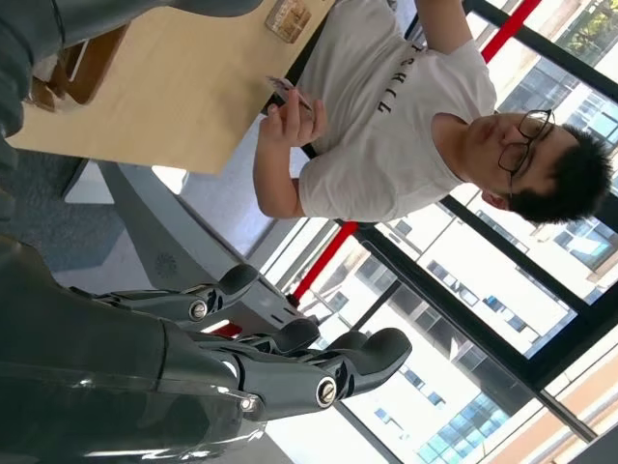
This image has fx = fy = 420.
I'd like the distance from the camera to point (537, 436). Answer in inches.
137.6in.
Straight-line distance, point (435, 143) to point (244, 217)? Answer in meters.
2.427m.
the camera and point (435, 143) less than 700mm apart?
No.
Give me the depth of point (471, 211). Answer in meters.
3.665m.
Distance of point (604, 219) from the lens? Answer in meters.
3.147m.
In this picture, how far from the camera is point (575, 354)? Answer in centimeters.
317.1cm.
